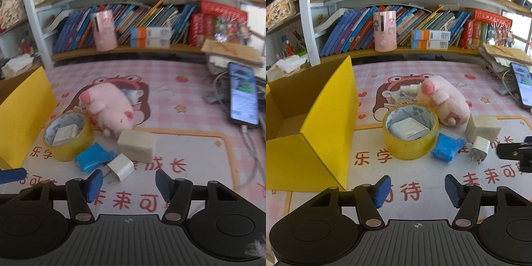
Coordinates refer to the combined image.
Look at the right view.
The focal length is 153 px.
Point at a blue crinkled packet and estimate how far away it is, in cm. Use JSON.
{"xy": [447, 148], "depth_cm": 22.6}
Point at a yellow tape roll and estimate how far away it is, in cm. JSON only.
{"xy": [411, 133], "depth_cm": 21.8}
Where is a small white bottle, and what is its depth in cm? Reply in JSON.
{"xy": [409, 88], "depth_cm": 32.9}
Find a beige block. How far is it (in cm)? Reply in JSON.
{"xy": [483, 127], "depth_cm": 23.1}
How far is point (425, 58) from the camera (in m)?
0.735
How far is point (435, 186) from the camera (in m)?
0.204
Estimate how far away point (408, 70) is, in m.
0.454
